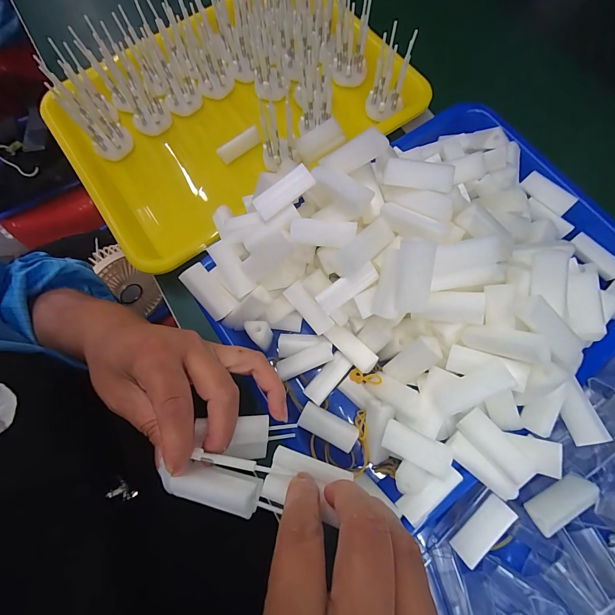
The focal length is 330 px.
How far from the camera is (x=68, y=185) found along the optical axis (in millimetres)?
727

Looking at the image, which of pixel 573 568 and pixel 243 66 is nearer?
pixel 573 568

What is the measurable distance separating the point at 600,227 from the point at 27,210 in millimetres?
990

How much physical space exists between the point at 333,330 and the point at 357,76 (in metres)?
0.291

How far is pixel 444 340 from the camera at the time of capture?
0.739ft

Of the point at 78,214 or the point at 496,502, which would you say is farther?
the point at 78,214

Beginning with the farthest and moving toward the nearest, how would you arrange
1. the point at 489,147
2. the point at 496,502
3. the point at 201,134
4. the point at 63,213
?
1. the point at 63,213
2. the point at 201,134
3. the point at 489,147
4. the point at 496,502

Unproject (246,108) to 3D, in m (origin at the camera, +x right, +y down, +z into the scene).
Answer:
(-0.069, -0.223, 0.365)

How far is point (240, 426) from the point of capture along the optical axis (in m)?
0.207

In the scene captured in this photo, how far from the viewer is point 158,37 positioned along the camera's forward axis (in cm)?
33.6

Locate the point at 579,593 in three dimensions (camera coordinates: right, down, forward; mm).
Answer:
(177, 186, 212)

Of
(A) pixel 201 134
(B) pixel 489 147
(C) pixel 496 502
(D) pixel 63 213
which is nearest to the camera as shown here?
(C) pixel 496 502

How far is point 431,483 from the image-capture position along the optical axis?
21.6cm

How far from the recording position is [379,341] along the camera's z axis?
0.249 meters

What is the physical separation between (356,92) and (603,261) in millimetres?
295

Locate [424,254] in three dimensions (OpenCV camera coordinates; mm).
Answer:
(73, -33, 202)

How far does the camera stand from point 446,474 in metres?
0.215

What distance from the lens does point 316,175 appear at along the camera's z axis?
9.09 inches

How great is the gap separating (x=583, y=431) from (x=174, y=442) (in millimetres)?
262

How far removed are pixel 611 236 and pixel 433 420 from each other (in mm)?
234

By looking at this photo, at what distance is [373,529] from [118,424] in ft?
0.665

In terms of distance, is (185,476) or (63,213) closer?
(185,476)

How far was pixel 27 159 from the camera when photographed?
72.3cm
